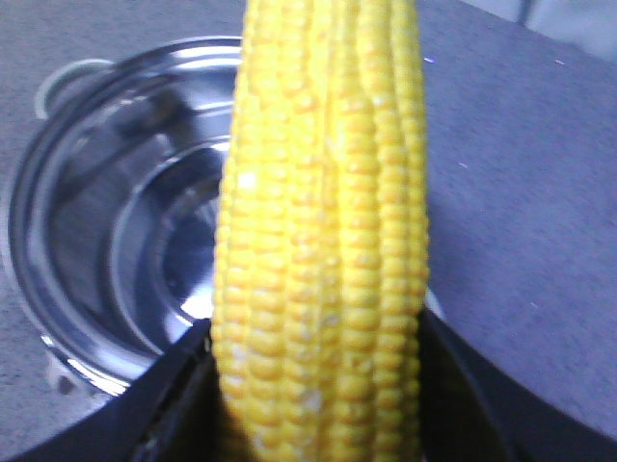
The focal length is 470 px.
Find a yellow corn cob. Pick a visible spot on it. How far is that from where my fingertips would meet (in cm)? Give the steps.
Where the fingertips would meet: at (317, 349), depth ≈ 11.7 cm
Yellow corn cob: at (322, 271), depth ≈ 8.5 cm
Ahead = object depth - fingertip depth = 8.5 - 11.7 = -3.2 cm
Right of the fingertips ≈ 0.0 cm
Down from the fingertips ≈ -2.3 cm
Straight-line distance = sqrt(ahead^2 + right^2 + down^2) = sqrt((-3.2)^2 + 0.0^2 + (-2.3)^2) = 3.9 cm
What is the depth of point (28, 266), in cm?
26.3
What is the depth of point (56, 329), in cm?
24.3
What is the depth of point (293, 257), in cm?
8.6
